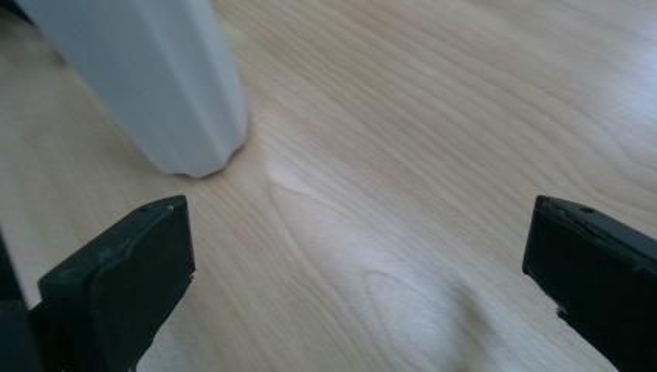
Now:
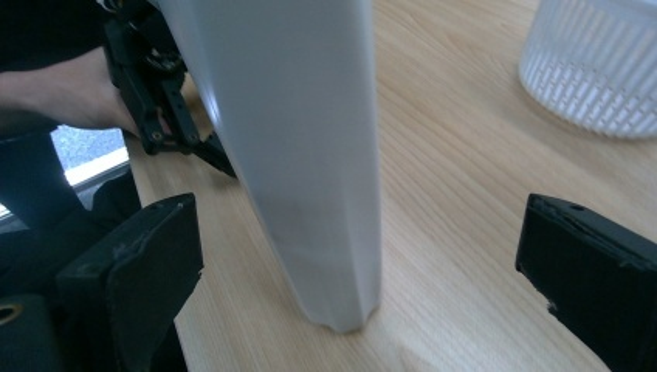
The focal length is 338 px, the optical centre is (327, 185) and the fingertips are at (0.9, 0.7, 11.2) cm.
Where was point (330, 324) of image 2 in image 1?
[185, 171]
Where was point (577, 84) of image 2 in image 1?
out of view
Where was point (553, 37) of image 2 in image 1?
out of view
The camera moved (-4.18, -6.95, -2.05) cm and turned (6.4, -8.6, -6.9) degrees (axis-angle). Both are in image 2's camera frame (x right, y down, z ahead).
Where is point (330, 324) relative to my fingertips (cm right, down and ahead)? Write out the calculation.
Match in image 1: (185, 171)
Lens distortion: small
Without the rotation = (185, 171) rotated by (-6.4, 8.6, 6.9) degrees = (242, 195)
Shift in y = 195 - 324 = -129 px
Pixels from centre = 195 - 185 = 10 px
Depth = (focal length * move down - pixels from centre * move ahead) / shift = (338 * (-6.95) - 10 * (-2.05)) / (-129) = (-2349.1 - (-20.5)) / (-129) = -2328.6 / (-129) = 18.1 cm
Right of the camera = (x - centre x) * depth / focal length = (330 - 327) * 18.1 / 338 = 0.2 cm
Down from the camera = (y - centre y) * depth / focal length = (324 - 185) * 18.1 / 338 = 7.4 cm
From the fingertips = (right, down, depth) - fingertips = (0.2, 7.4, 18.1) - (0.9, 0.7, 11.2) = (-0.7, 6.7, 6.9) cm
Between the fingers? no
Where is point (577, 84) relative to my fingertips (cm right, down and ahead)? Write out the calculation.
Match in image 1: out of view, so can't triangulate
Depth by eye ≈ 22.8 cm
Right of the camera ≈ 17.0 cm
Down from the camera ≈ -6.9 cm
From the fingertips = (right, down, depth) - fingertips = (17.0, -6.9, 22.8) - (0.9, 0.7, 11.2) = (16.1, -7.6, 11.6) cm
Between the fingers? no
